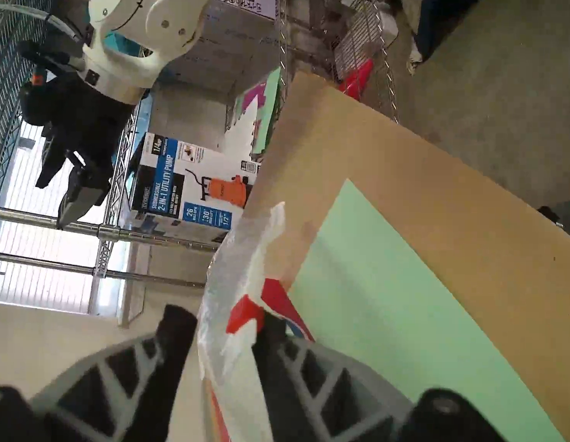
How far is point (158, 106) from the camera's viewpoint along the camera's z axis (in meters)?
1.473

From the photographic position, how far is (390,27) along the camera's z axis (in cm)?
160.5

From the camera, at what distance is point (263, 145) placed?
1.009 m

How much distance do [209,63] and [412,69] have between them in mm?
784

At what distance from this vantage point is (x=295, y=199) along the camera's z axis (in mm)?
430

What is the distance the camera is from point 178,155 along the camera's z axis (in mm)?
900

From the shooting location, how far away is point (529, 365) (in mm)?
165

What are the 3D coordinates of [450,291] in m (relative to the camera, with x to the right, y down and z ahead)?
(0.094, 0.039, 0.216)

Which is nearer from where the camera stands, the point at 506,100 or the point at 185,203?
the point at 185,203

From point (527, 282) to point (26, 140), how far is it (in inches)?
59.31

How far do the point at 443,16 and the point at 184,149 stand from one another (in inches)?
41.51

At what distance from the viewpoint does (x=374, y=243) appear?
0.945 feet

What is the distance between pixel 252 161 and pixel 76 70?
71.6 cm

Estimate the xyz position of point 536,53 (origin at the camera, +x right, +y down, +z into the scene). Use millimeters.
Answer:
(705, -459, 1001)

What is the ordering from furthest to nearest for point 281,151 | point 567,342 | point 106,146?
point 281,151 > point 106,146 > point 567,342

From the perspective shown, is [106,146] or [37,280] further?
[37,280]

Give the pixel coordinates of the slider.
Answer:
(242, 314)

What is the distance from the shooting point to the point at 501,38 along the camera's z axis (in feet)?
3.662
